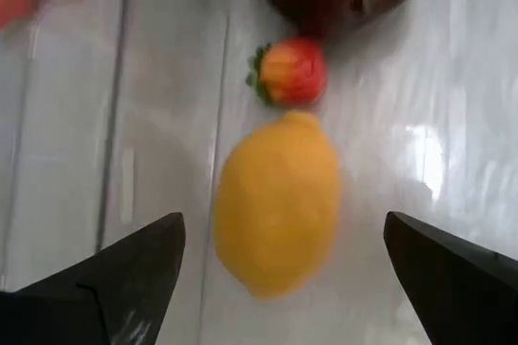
For the arm to point straight at the lemon at <277, 200>, its up/down shift in the gripper's own frame is 9 mm up.
